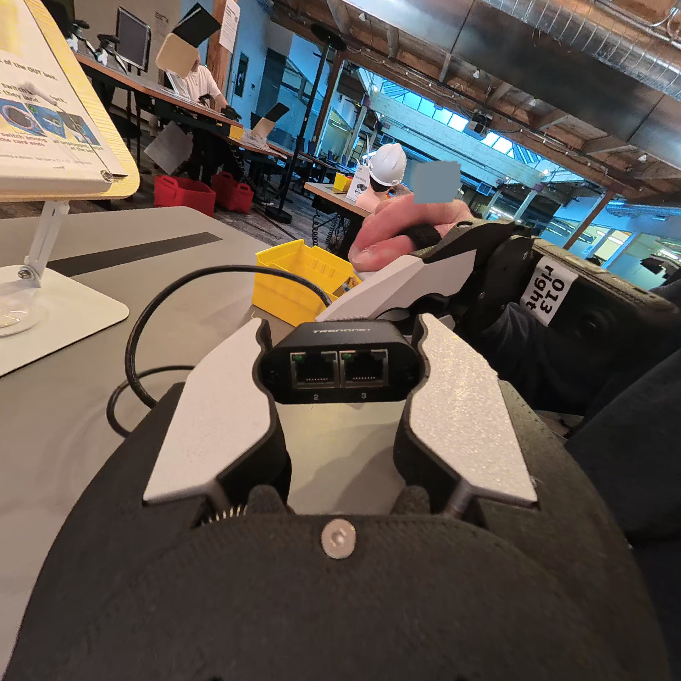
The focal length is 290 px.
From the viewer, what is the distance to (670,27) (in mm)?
2622

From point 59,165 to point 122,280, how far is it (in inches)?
8.23

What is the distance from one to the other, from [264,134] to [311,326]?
4161 mm

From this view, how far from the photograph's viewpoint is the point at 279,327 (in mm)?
533

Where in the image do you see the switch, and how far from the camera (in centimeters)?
(341, 363), 9.5 centimeters

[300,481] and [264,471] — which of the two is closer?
[264,471]

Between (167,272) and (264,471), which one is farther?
(167,272)

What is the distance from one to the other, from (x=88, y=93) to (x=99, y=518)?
0.503 meters

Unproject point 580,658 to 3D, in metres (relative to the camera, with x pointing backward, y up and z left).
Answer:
(-0.038, -0.042, -0.032)

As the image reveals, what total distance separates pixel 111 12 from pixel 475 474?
843.5 centimetres

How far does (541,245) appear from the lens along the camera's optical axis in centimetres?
20.4

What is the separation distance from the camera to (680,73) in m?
2.573

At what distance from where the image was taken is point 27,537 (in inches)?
7.94

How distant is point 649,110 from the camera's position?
3116 millimetres

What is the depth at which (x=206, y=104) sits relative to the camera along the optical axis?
258.2 cm

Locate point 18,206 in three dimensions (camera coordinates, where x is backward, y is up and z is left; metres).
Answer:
(-1.746, 0.818, 1.965)

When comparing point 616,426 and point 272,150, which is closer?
point 616,426

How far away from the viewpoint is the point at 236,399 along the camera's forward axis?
0.267 ft
